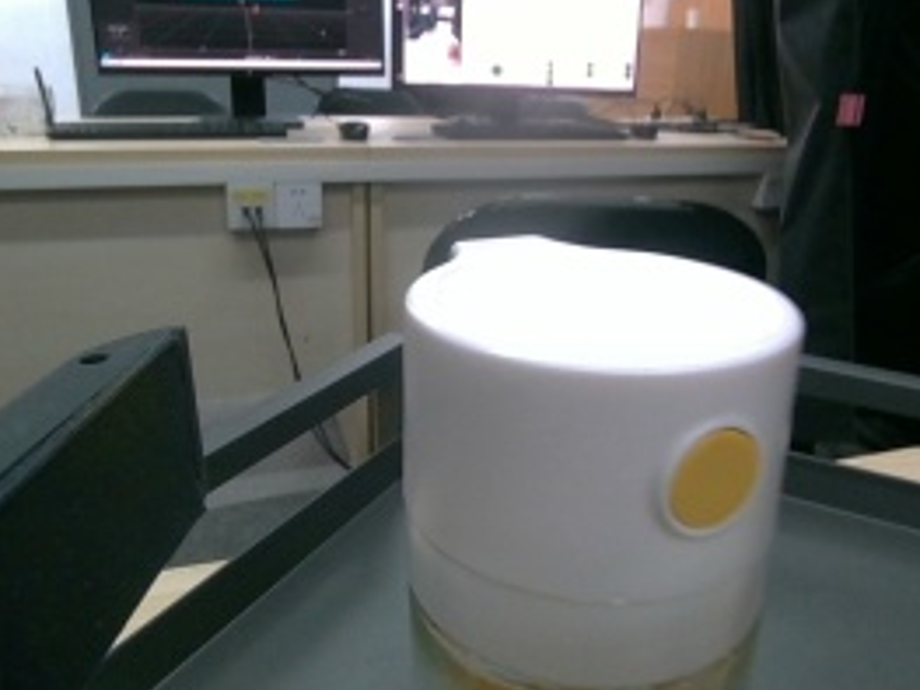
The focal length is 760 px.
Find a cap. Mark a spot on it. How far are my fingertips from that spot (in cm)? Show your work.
Where the fingertips would meet: pixel (554, 353), depth ≈ 11.4 cm
Cap: pixel (603, 460), depth ≈ 10.5 cm
Forward = object depth - fingertip depth = 10.5 - 11.4 = -0.9 cm
Right of the fingertips ≈ 0.6 cm
Down from the fingertips ≈ 1.4 cm
Straight-line distance = √(forward² + right² + down²) = √((-0.9)² + 0.6² + 1.4²) = 1.8 cm
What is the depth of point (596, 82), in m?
1.843
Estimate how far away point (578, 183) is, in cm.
161.7
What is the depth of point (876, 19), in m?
1.341
